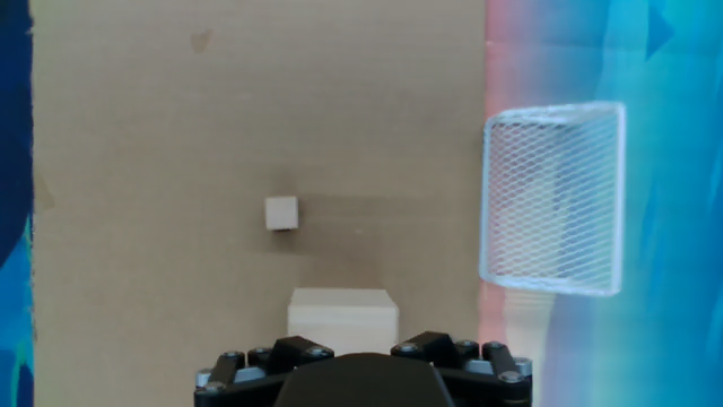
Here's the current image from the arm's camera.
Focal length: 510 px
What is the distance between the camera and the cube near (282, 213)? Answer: 32.0 centimetres
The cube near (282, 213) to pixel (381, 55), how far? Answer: 12.3 centimetres
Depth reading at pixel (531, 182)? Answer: 35.3 centimetres
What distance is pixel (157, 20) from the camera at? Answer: 32.7 centimetres
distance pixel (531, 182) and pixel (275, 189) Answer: 17.5 centimetres
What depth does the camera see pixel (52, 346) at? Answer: 32.6 centimetres
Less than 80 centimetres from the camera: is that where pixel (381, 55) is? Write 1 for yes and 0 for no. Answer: 1
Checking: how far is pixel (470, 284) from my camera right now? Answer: 35.1 centimetres
